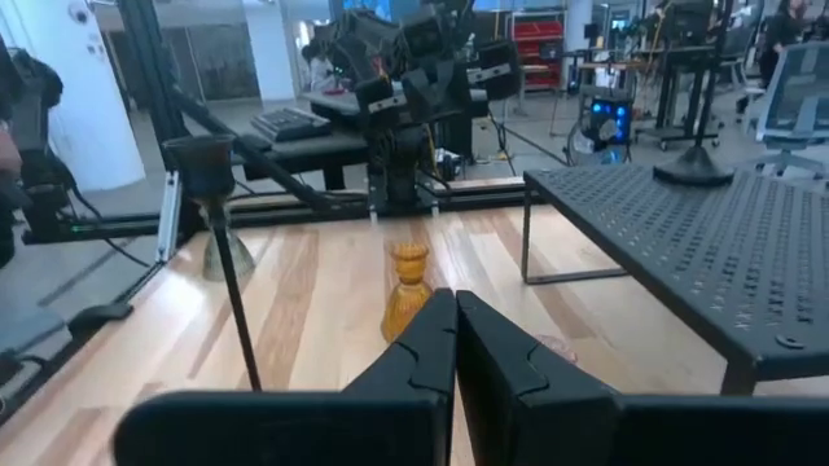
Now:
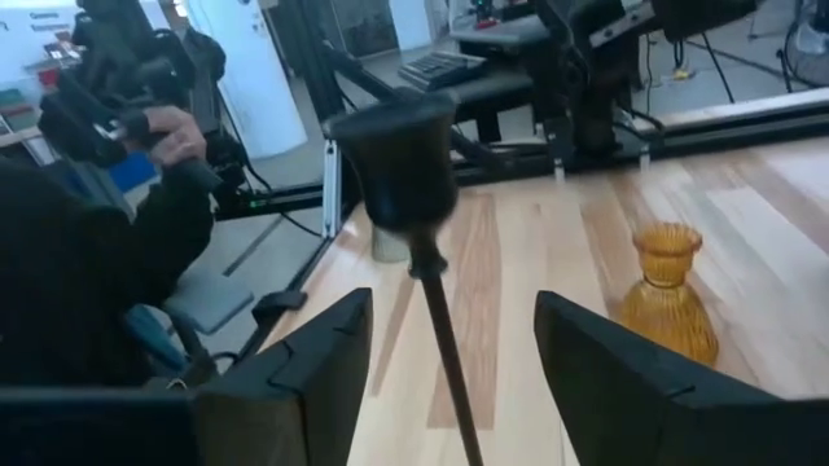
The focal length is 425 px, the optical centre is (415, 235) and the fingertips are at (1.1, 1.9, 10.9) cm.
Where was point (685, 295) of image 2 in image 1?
[424, 290]
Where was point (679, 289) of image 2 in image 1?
[419, 285]
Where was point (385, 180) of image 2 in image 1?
[199, 171]
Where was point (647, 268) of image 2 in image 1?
[399, 271]
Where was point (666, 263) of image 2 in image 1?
[409, 265]
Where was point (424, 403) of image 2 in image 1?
[234, 380]
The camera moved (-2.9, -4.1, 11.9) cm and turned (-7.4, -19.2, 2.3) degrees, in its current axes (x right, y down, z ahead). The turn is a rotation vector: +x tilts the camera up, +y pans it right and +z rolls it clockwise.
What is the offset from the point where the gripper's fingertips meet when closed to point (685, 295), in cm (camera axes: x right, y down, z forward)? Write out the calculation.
Same point in image 1: (424, 290)
Lens distortion: small
Without the rotation = (424, 290) rotated by (7.4, 19.2, -2.3) degrees = (574, 233)
Disparity in x = 574 - 685 = -111 px
Pixels from centre = 574 - 415 = 159 px
Depth = (focal length * move right - pixels from centre * move ahead) / disparity = (425 * (-2.9) - 159 * 11.9) / (-111) = (-1232.5 - 1892.1) / (-111) = -3124.6 / (-111) = 28.1 cm
Right of the camera ~ 18.1 cm
Down from the camera ~ 4.0 cm
Offset = (right, down, depth) - fingertips = (18.1, 4.0, 28.1) - (1.1, 1.9, 10.9) = (17.0, 2.1, 17.2) cm
Between the fingers? no
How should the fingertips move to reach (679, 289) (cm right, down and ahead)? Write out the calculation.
Same point in image 1: (419, 285)
Lens distortion: small
Without the rotation = (419, 285) rotated by (7.4, 19.2, -2.3) degrees = (568, 228)
Disparity in x = 568 - 679 = -111 px
Pixels from centre = 568 - 415 = 153 px
Depth = (focal length * move right - pixels from centre * move ahead) / disparity = (425 * (-2.9) - 153 * 11.9) / (-111) = (-1232.5 - 1820.7) / (-111) = -3053.2 / (-111) = 27.5 cm
Right of the camera ~ 17.3 cm
Down from the camera ~ 3.5 cm
Offset = (right, down, depth) - fingertips = (17.3, 3.5, 27.5) - (1.1, 1.9, 10.9) = (16.2, 1.6, 16.6) cm
Between the fingers? no
